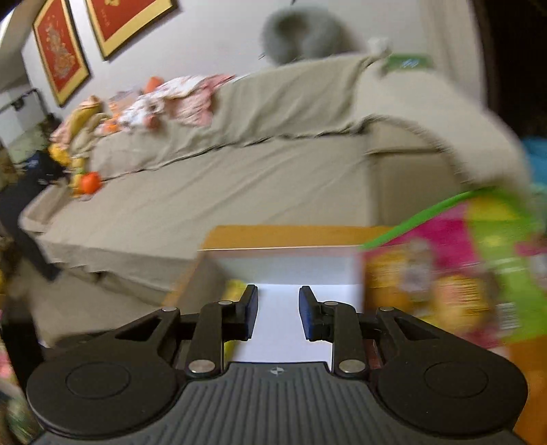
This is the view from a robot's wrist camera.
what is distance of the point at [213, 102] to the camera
36.0 inches.
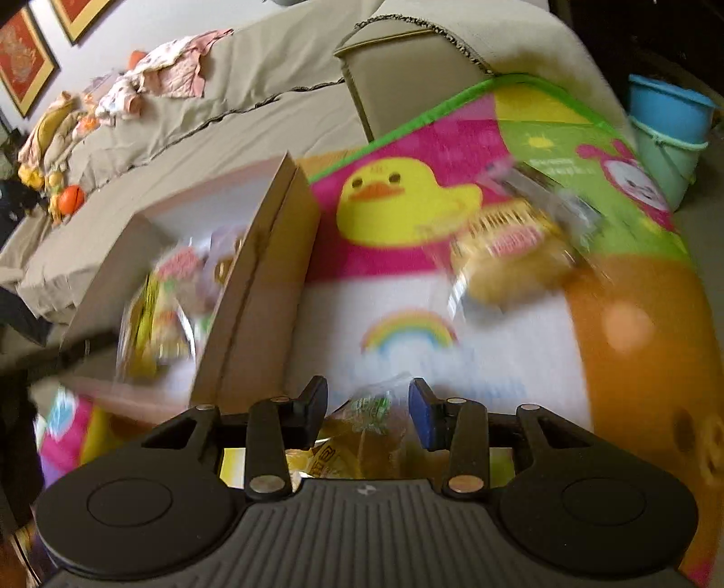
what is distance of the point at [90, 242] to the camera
29.5 inches.
